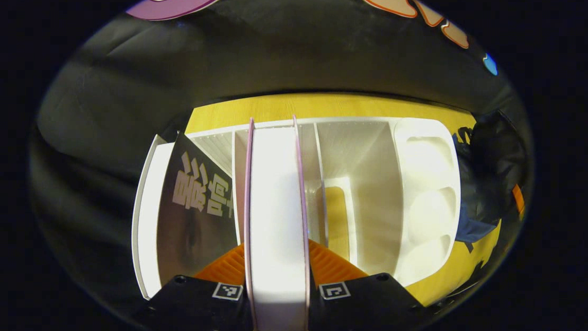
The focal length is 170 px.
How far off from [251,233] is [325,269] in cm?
5.2

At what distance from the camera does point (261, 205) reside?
0.099 meters

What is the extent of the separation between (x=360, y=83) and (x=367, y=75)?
4.0 cm

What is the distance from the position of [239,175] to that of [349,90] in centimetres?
40.6

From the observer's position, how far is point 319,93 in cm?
42.8

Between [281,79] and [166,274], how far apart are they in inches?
16.74

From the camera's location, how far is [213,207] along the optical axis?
0.146m

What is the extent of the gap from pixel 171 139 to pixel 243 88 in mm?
310

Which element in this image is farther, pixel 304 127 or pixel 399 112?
pixel 399 112

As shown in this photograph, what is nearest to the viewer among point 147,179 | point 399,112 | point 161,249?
point 161,249

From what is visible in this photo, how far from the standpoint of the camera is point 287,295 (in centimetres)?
6.9

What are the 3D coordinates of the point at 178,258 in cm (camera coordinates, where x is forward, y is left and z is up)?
(8.1, 7.9, -7.4)

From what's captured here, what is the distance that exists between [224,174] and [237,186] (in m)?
0.041

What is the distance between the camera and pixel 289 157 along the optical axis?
115 millimetres

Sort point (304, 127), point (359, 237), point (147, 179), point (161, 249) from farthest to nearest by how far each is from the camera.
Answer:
point (359, 237) → point (304, 127) → point (147, 179) → point (161, 249)

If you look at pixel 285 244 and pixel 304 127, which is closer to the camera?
pixel 285 244

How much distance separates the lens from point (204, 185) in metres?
0.135

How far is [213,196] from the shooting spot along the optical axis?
14.9cm

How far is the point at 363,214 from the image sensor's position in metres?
0.250

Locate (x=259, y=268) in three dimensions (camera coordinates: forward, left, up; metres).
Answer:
(0.078, 0.018, -0.066)

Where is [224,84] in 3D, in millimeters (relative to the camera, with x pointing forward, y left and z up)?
(341, 162, 226)

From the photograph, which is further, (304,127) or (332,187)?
(332,187)

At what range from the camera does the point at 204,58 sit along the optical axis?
0.797ft
